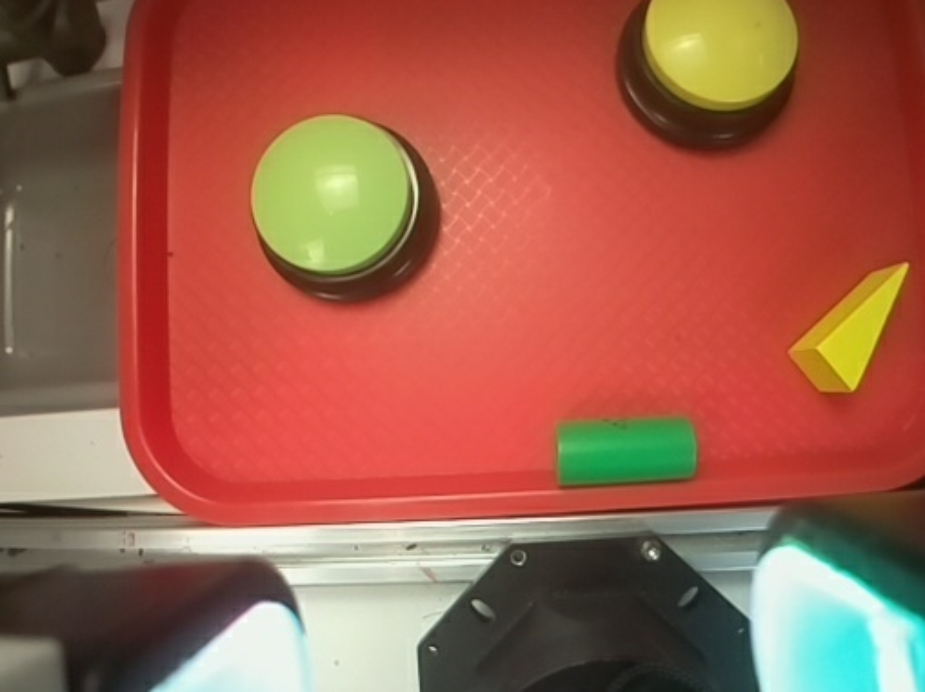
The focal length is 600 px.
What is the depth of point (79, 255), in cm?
28.9
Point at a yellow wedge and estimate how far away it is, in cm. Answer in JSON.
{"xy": [853, 331], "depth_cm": 26.2}
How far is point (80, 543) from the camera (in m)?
0.282
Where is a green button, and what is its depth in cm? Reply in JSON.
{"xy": [335, 197], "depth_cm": 25.6}
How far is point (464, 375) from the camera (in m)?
0.288
